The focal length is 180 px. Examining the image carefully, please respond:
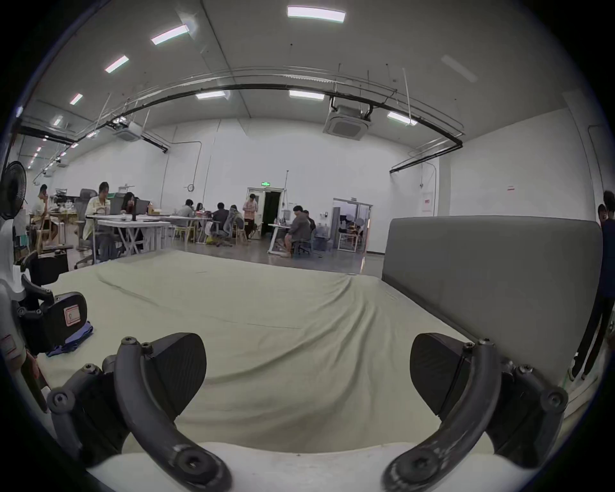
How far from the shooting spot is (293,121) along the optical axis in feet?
21.92

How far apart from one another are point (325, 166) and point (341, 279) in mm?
6765

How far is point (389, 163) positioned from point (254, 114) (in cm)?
633.9

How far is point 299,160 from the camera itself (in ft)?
22.76

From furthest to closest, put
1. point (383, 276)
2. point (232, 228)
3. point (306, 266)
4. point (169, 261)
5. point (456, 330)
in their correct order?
point (232, 228)
point (306, 266)
point (383, 276)
point (169, 261)
point (456, 330)

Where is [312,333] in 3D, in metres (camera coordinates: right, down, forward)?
(0.018, 0.289, 0.562)

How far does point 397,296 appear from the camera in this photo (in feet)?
3.29

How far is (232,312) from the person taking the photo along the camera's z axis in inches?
24.15

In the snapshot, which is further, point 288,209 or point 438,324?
point 288,209

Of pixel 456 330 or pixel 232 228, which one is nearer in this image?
pixel 456 330

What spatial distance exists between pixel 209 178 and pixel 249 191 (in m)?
1.95

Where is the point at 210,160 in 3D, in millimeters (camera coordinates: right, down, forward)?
(-4192, -3706, 6616)

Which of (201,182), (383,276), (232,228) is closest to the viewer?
(383,276)

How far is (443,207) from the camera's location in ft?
20.16

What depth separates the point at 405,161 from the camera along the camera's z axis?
6.43 metres

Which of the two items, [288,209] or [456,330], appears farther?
[288,209]

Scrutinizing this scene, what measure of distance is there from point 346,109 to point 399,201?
17.498ft

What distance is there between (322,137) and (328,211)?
3.27 m

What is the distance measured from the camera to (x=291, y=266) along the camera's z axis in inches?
146.49

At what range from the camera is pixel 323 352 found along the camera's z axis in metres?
0.47

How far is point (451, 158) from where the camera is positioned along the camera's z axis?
229.79 inches

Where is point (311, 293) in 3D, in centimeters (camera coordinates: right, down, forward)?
(2.2, 24.8, 93.8)

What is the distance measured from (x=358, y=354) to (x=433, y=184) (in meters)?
8.51
